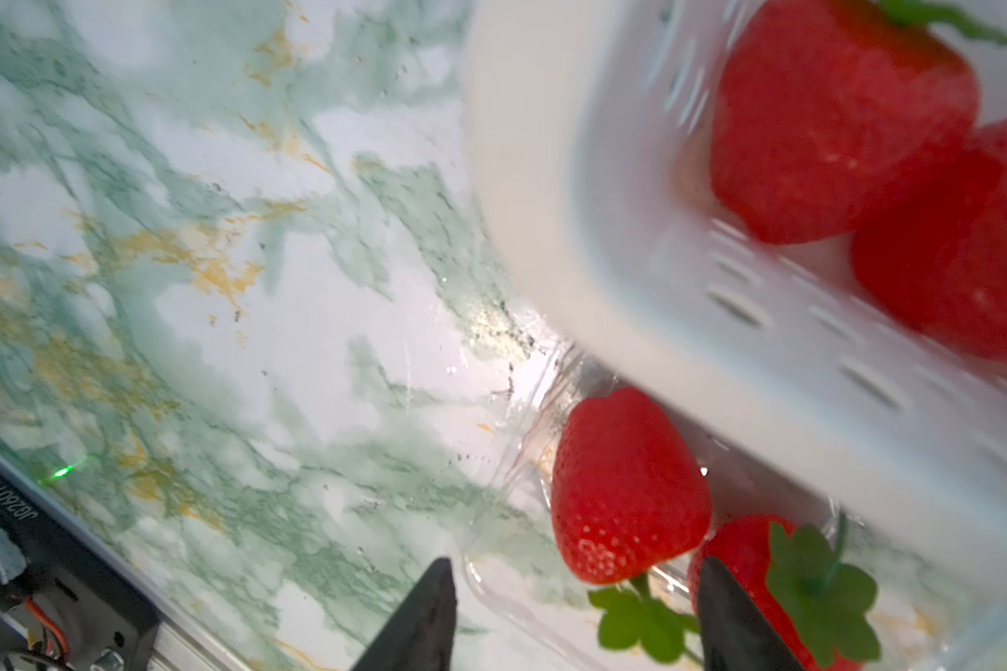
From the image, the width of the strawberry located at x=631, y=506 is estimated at 38 millimetres.
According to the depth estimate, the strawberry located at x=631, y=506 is 108 millimetres from the camera.
